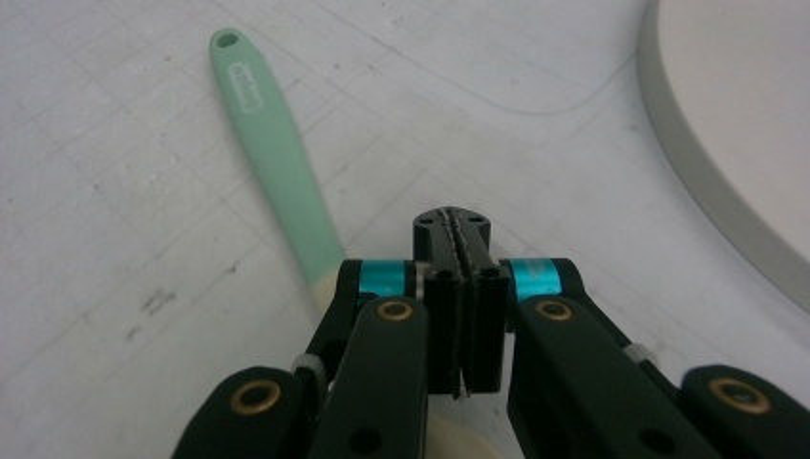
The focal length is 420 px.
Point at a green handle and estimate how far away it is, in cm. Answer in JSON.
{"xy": [260, 113], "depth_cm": 13.4}
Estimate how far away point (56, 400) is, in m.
0.10
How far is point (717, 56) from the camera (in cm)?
12.7
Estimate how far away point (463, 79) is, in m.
0.14
